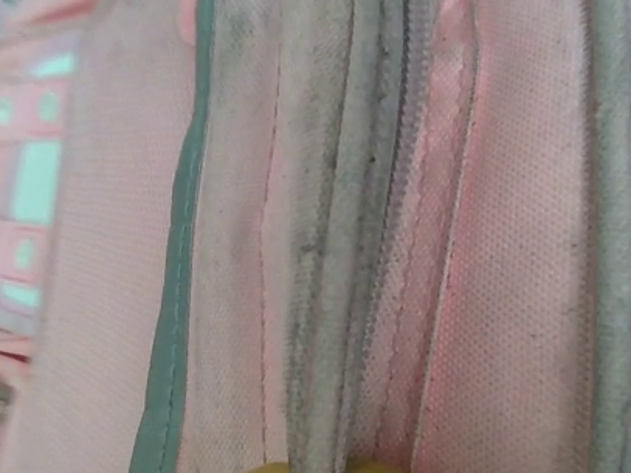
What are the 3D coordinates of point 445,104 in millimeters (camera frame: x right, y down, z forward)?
(22, -22, 102)

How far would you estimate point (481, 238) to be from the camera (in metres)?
0.096

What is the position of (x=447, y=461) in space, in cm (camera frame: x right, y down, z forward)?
(2.0, 3.4, 9.1)

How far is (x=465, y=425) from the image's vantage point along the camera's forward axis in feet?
0.297

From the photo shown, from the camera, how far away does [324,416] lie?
7.6cm

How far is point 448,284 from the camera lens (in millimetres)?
97

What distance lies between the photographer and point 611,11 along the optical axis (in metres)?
0.096

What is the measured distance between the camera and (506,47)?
0.343 ft

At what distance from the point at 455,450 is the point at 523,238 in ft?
0.112

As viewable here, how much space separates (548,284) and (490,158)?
23 mm

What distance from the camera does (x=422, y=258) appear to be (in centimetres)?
9.7

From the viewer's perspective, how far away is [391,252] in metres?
0.094

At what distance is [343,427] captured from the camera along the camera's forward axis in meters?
0.077

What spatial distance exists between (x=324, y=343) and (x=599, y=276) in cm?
4.0

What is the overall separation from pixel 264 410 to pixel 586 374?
0.178 ft

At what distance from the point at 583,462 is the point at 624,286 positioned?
0.082ft

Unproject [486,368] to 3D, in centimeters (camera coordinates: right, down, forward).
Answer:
(2.6, 2.0, 9.1)
